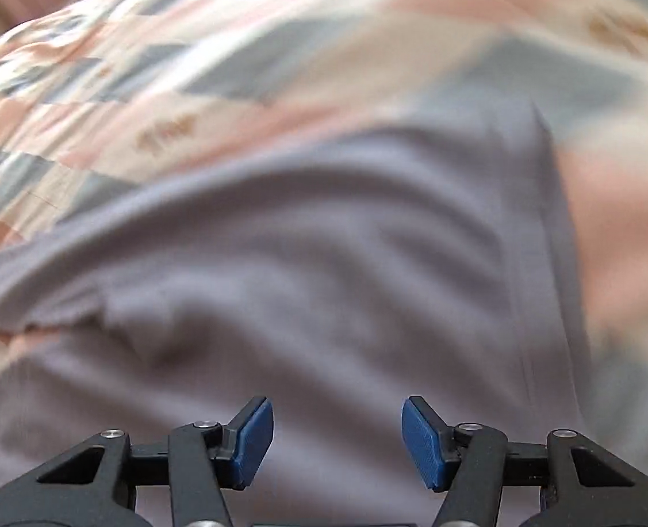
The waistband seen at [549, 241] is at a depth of 223 mm.
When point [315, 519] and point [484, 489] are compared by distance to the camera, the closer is point [484, 489].
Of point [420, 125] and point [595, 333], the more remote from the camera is point [420, 125].
